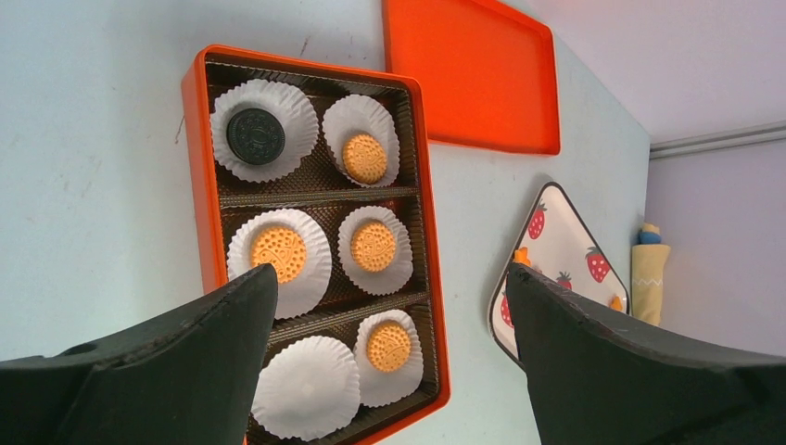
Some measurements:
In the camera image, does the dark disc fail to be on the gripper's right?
Yes
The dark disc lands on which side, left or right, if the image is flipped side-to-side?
Right
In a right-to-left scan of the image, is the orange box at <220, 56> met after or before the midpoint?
After
